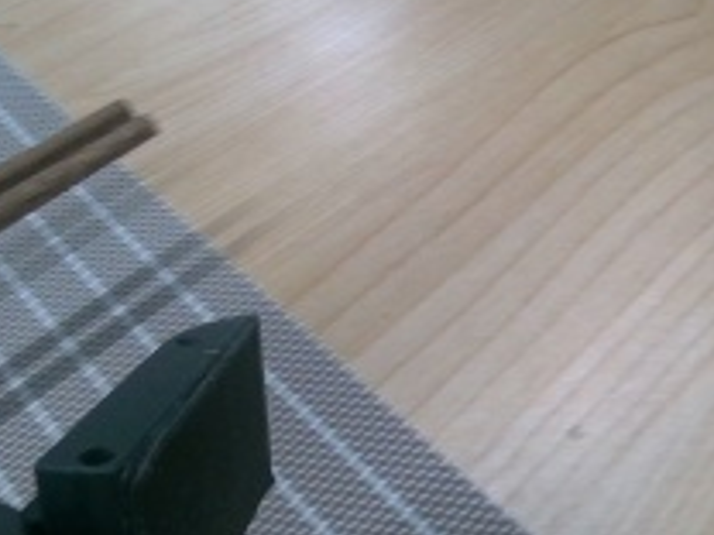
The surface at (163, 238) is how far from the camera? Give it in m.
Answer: That's 0.188 m.
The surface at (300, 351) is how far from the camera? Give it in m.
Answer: That's 0.161 m.
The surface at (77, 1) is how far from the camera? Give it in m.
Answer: That's 0.260 m.
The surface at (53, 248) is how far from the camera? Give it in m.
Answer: That's 0.192 m.
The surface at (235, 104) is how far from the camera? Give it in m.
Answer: That's 0.216 m.
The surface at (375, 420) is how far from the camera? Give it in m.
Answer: That's 0.148 m.
